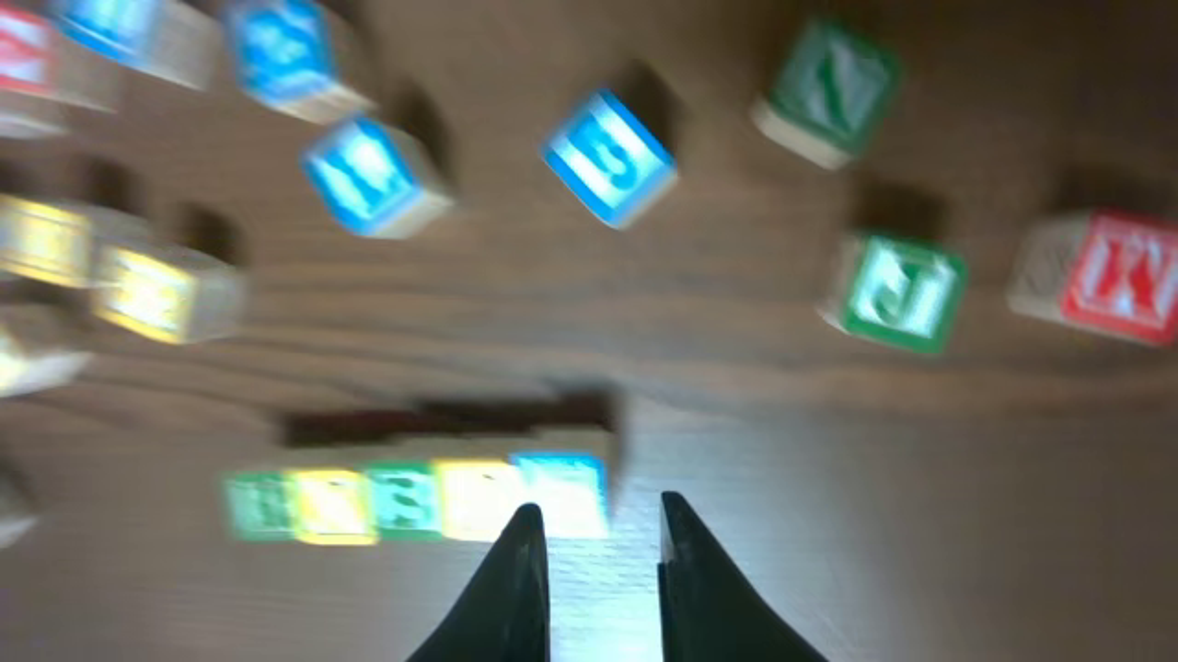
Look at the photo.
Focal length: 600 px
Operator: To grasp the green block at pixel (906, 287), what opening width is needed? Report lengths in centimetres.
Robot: I'd put it at 3.1 cm.
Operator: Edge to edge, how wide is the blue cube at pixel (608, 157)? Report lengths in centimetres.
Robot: Just about 3.7 cm.
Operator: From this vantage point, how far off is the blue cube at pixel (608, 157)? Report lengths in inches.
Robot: Its depth is about 7.5 in.
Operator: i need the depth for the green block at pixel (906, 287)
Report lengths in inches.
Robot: Around 7.0 in.
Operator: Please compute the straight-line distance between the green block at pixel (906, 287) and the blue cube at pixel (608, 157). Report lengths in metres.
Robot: Looks like 0.100 m.
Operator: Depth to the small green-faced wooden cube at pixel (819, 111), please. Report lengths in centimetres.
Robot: It's roughly 17.7 cm from the lens.
